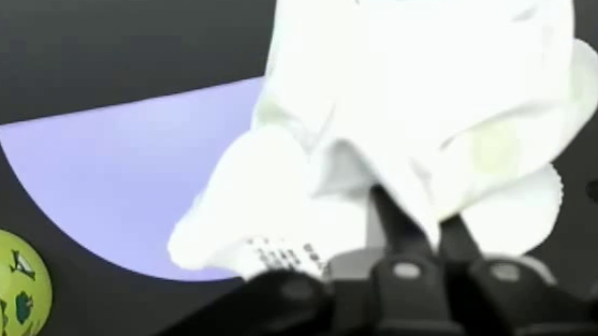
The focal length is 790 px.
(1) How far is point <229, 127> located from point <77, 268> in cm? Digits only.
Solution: 13.7
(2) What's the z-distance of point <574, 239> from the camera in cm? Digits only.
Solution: 47.6
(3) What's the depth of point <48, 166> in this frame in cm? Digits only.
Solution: 49.4
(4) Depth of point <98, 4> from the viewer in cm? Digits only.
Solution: 47.4
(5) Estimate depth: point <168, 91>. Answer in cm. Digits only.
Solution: 48.0
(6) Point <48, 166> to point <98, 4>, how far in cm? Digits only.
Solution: 10.7
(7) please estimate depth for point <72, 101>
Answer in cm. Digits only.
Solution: 48.6
